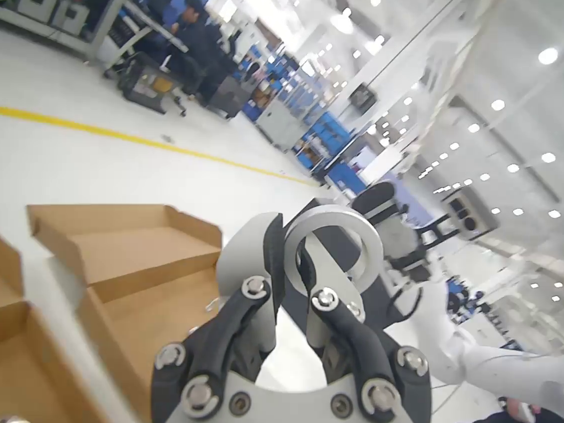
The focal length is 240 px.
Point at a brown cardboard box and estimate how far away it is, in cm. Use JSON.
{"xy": [146, 262], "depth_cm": 44.1}
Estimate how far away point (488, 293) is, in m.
6.18
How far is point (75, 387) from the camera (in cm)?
25.6
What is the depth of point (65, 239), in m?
0.35
